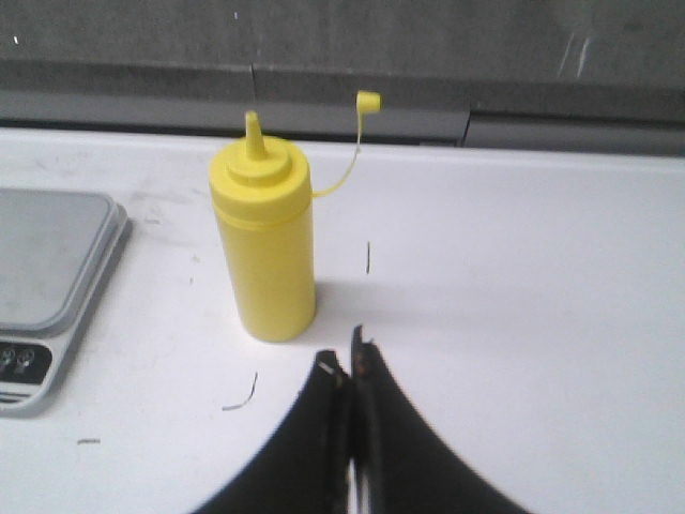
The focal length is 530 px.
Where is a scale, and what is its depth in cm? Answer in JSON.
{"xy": [62, 238], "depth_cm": 43.5}
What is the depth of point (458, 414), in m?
0.382
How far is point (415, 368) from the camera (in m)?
0.406
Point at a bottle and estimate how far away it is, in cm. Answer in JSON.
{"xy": [260, 182], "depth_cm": 29.9}
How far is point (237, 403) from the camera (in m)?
0.386
